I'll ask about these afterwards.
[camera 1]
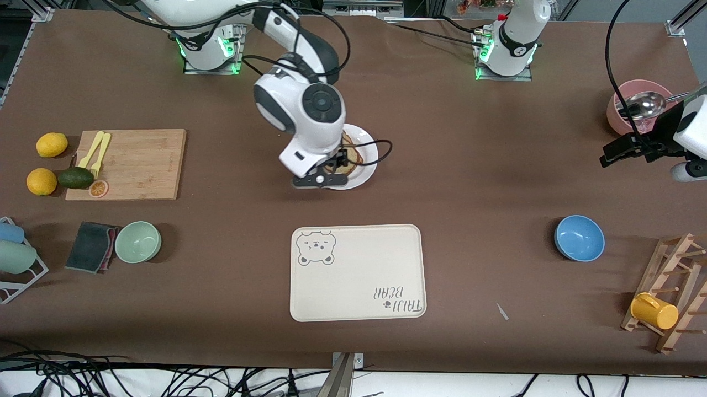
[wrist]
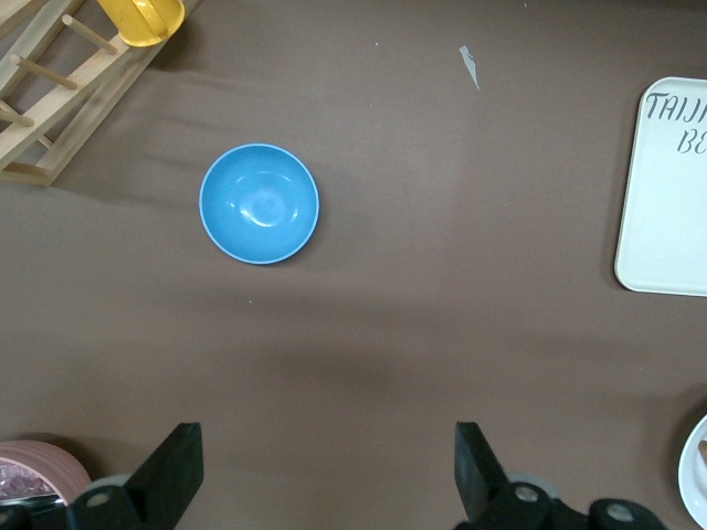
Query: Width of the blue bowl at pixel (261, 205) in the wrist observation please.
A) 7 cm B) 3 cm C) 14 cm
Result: C
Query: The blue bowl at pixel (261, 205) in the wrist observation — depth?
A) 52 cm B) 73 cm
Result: A
